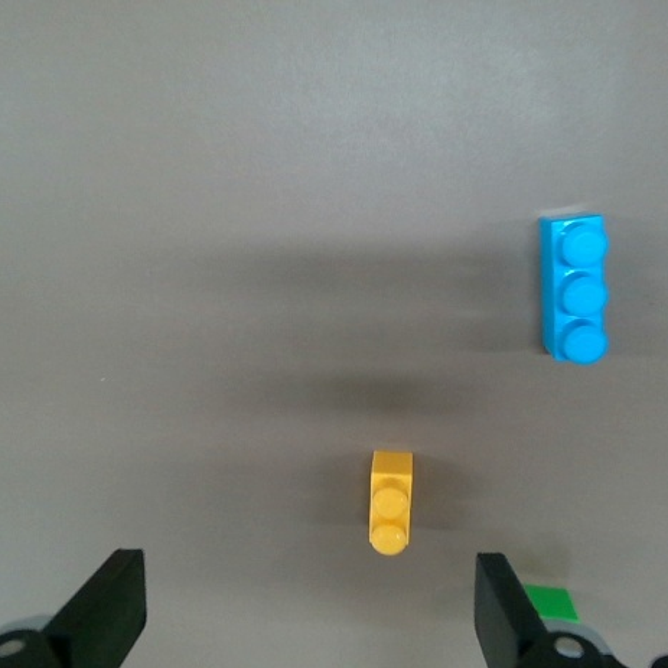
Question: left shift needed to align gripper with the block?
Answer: No.

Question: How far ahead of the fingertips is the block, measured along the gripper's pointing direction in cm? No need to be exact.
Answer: Something like 24 cm.

